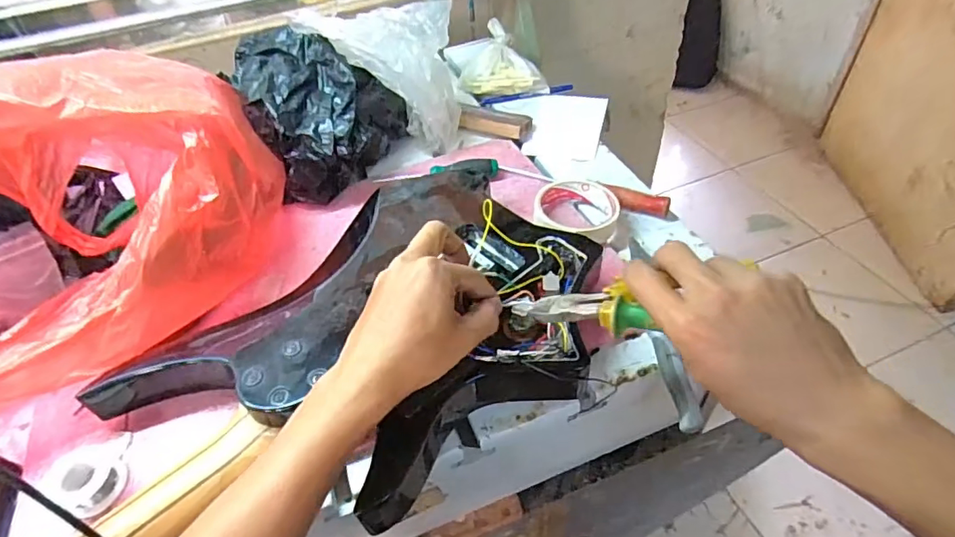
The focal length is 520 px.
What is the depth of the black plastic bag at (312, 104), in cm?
62.6
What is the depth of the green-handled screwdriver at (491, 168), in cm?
62.3
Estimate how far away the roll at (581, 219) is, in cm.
56.9
